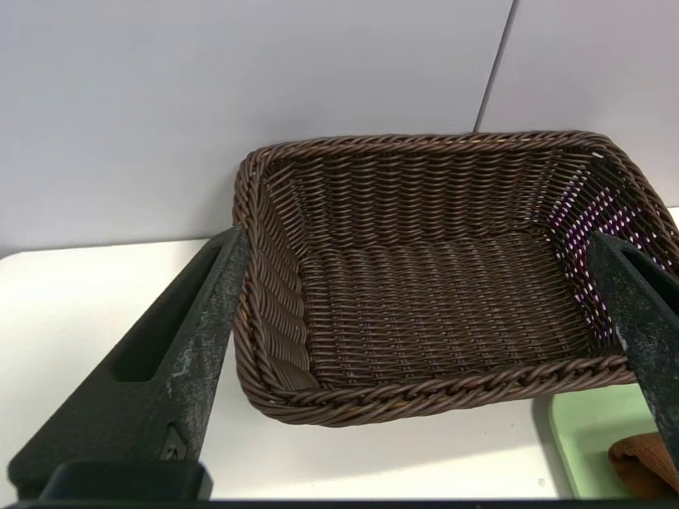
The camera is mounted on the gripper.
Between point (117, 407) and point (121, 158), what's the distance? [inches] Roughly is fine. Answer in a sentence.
Between point (117, 407) and point (121, 158), the distance is 12 inches.
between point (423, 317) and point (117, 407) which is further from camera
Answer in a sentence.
Comparing point (117, 407) and point (423, 317), the more distant object is point (423, 317).
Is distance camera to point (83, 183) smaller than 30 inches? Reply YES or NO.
YES
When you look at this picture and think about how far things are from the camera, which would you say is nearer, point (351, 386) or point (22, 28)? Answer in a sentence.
Looking at point (351, 386) and point (22, 28), the camera sits closer to point (22, 28).
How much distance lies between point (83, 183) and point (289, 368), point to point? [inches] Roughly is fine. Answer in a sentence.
From point (83, 183) to point (289, 368) it is 8 inches.
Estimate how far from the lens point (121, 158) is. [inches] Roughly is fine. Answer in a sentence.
The estimated depth of point (121, 158) from the camera is 13 inches.
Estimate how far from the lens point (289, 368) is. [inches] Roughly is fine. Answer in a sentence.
The depth of point (289, 368) is 11 inches.
